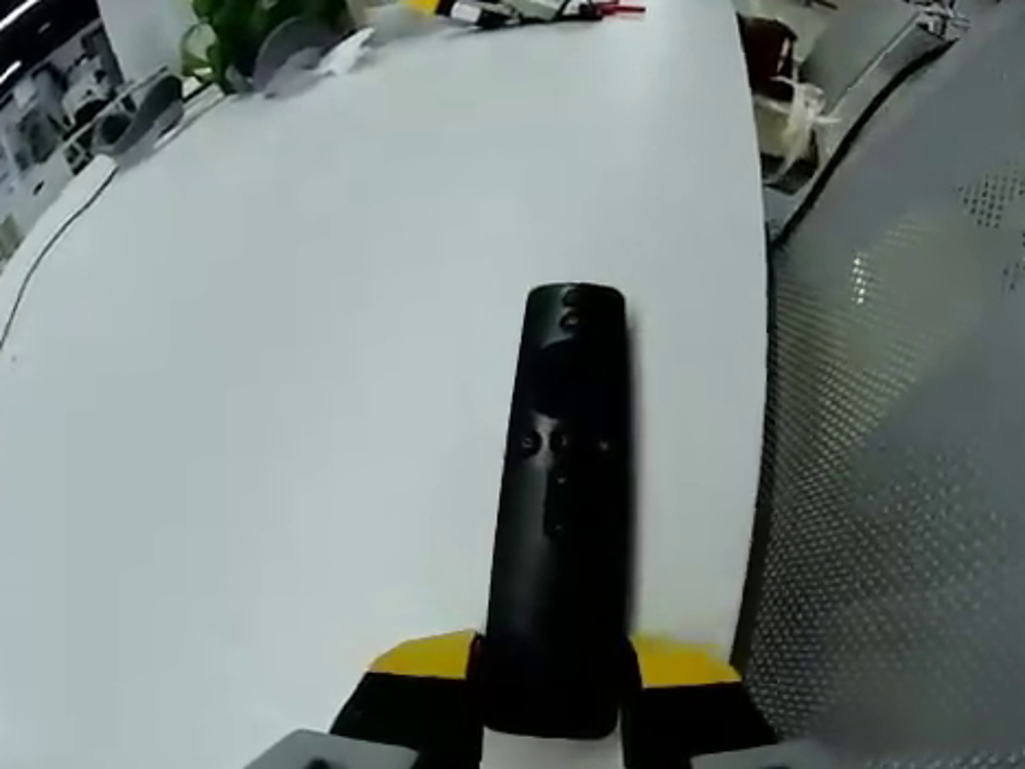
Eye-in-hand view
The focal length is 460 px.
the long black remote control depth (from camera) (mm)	99
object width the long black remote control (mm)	36
